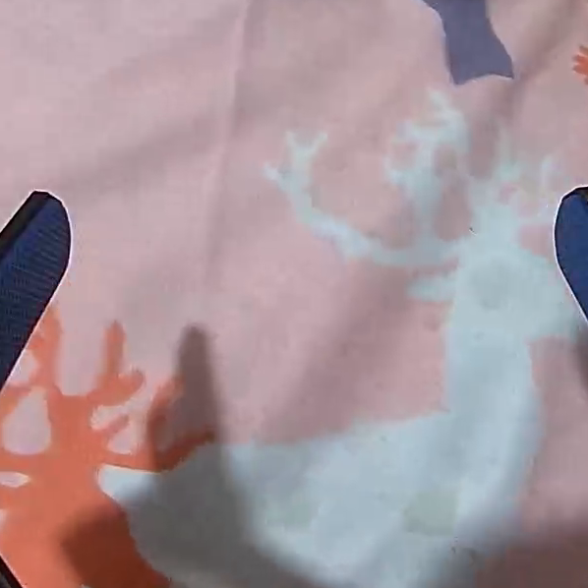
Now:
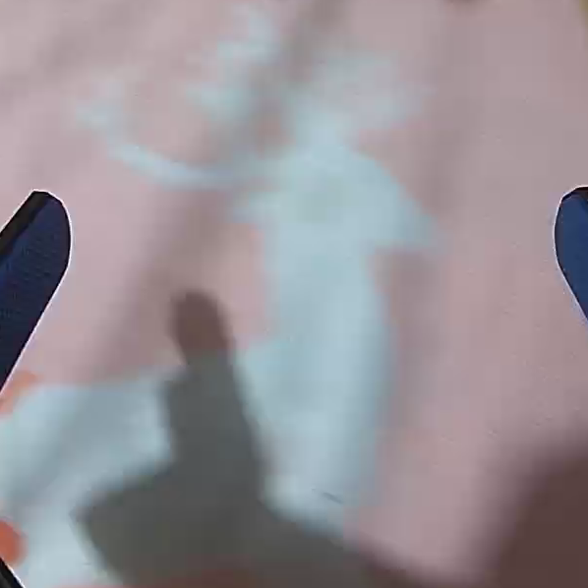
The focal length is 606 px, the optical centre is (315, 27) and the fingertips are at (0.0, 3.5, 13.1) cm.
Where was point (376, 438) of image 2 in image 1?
[515, 504]
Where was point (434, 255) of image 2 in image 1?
[582, 350]
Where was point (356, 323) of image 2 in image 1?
[515, 405]
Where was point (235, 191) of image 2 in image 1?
[420, 273]
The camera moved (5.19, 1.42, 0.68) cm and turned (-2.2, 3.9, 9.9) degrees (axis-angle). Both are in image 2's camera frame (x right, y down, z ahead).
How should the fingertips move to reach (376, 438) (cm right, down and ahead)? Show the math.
In image 1: (515, 504)
Lens distortion: too large to triangulate
Depth by eye ≈ 12.0 cm
Right of the camera ≈ 1.5 cm
Down from the camera ≈ 9.8 cm
From the fingertips = (right, down, depth) - fingertips = (1.5, 9.8, 12.0) - (0.0, 3.5, 13.1) = (1.5, 6.3, -1.1) cm
Is that point where the fingertips would close? no
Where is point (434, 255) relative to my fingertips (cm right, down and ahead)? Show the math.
In image 1: (582, 350)
Lens distortion: too large to triangulate
Depth by eye ≈ 15.2 cm
Right of the camera ≈ 3.2 cm
Down from the camera ≈ 6.1 cm
From the fingertips = (right, down, depth) - fingertips = (3.2, 6.1, 15.2) - (0.0, 3.5, 13.1) = (3.2, 2.6, 2.1) cm
Is that point where the fingertips would close? no
